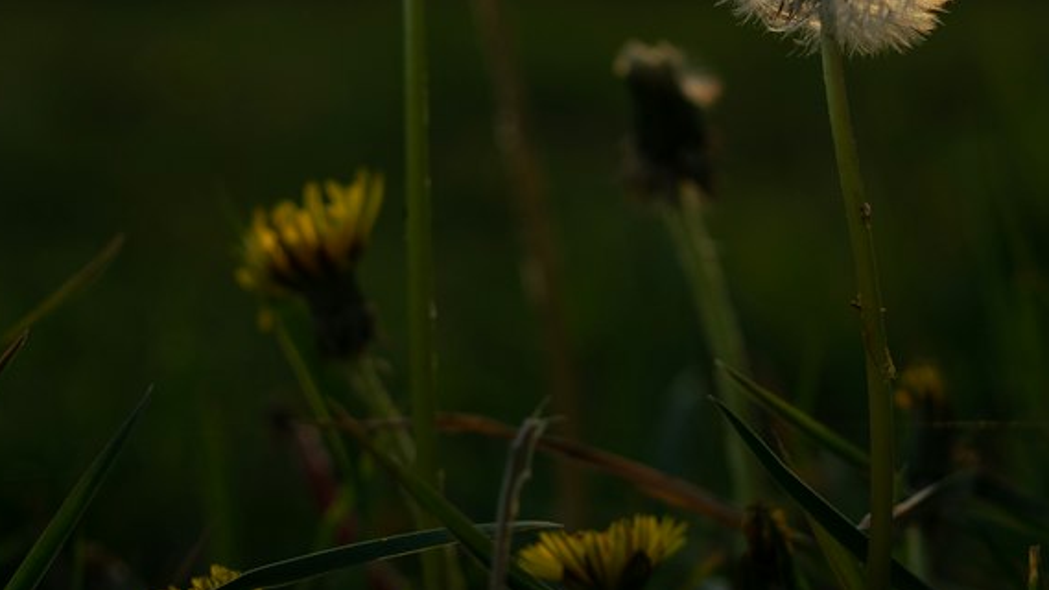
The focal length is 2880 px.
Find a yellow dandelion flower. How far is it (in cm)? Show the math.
Location: (318, 259)
Endpoints: (314, 185), (323, 353)
Size in pixels = √((323 - 314)² + (353 - 185)²) = 168 px
Physical size ≈ 2.7 cm
Depth = focal length · physical size / size in pixels = 2880 · 2.7 / 168 = 46.3 cm
